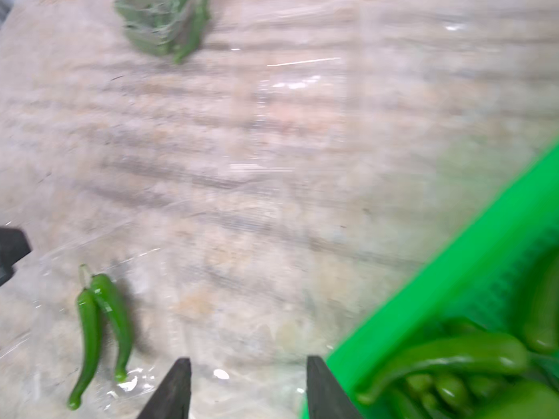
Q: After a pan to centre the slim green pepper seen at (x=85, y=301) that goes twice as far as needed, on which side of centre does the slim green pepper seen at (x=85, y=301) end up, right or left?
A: right
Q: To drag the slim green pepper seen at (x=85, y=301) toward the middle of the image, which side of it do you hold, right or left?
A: right
